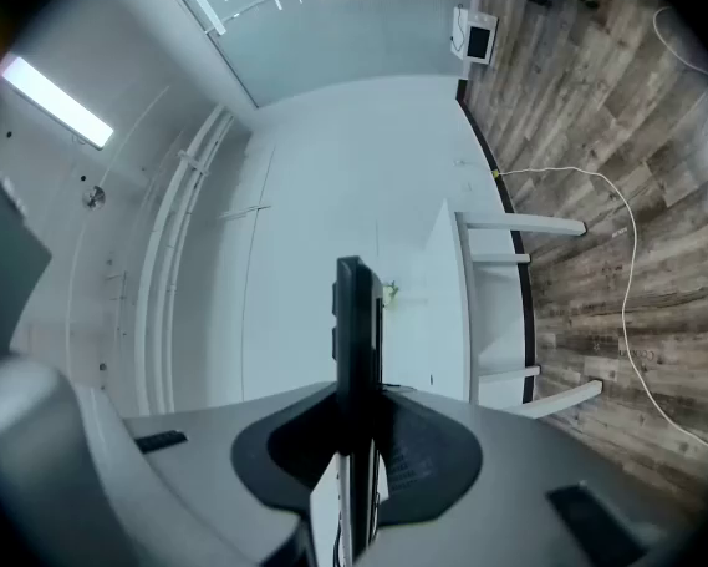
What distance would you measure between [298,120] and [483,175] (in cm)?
215.7

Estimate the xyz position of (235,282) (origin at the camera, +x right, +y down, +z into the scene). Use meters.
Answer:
(-1.035, -0.015, 1.500)

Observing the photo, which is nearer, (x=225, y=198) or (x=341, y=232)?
(x=341, y=232)

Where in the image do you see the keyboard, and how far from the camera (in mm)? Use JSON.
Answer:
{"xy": [355, 347], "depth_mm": 83}

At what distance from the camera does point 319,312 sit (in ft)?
4.229

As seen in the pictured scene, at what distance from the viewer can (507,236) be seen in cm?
107.1

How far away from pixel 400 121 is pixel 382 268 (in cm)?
157.9

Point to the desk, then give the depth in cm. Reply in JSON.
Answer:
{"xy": [438, 308], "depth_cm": 83.7}

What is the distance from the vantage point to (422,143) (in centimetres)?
141.6

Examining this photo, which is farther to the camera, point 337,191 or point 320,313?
point 337,191

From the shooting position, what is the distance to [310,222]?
1456 millimetres

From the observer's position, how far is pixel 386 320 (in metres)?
1.188

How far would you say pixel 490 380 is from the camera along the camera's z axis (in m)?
0.912

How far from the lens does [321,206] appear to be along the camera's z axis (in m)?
1.468

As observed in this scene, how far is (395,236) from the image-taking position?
4.229ft

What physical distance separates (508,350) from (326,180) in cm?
189.0

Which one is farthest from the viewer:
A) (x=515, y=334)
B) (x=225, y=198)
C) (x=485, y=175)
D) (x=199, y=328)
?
(x=225, y=198)

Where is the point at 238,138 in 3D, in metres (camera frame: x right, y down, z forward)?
(-1.607, -2.001, 2.007)

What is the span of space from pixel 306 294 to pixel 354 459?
4.268ft
